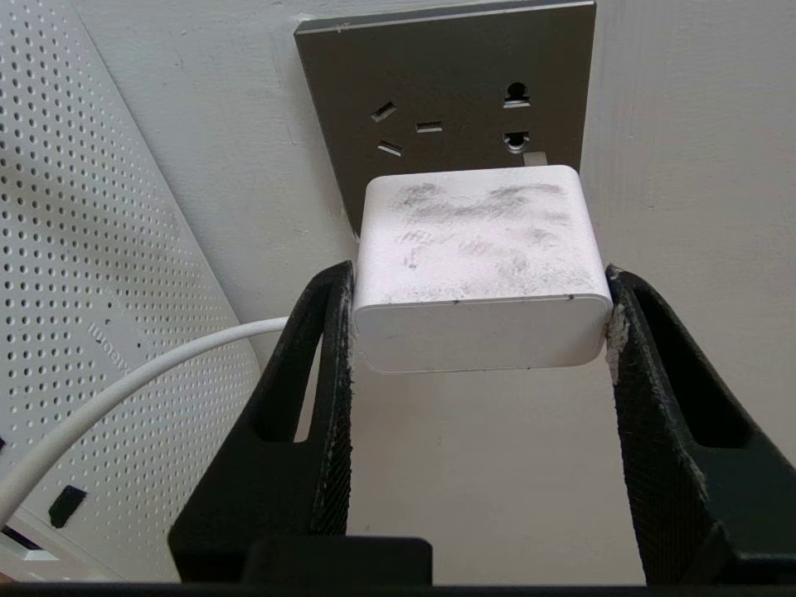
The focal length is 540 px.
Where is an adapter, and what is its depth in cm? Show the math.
Pixel: (480, 266)
Endpoints: (355, 276), (601, 263)
Apparent span = √((601 - 355)² + (276 - 263)²) = 246 px
Real span ≈ 5.4 cm
Depth = focal length × real span / apparent span = 540 × 5.4 / 246 = 11.9 cm
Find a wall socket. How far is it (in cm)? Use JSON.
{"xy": [448, 117], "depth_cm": 17.4}
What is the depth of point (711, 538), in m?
0.076
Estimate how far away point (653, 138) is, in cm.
18.7
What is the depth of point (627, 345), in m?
0.109
